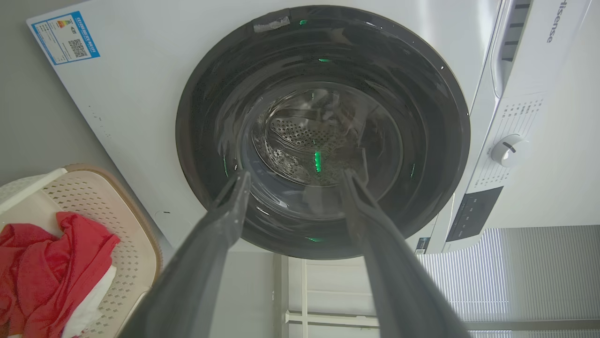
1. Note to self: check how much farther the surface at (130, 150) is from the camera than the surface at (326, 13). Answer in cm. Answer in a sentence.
The depth of the surface at (130, 150) minus the depth of the surface at (326, 13) comes out to 20.1 centimeters.
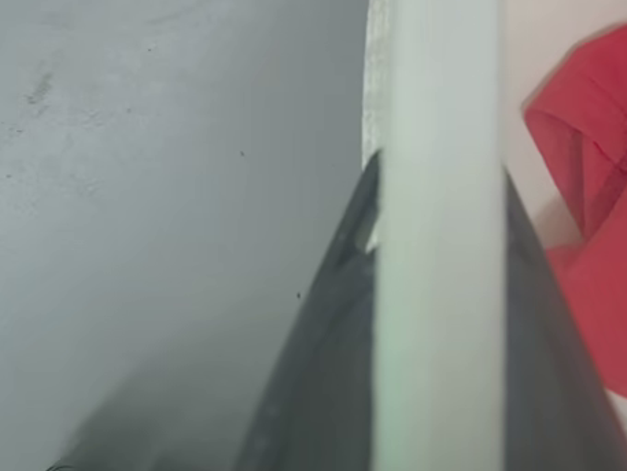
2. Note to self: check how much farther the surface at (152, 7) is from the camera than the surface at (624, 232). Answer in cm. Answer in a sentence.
The depth of the surface at (152, 7) minus the depth of the surface at (624, 232) comes out to 4.8 centimeters.
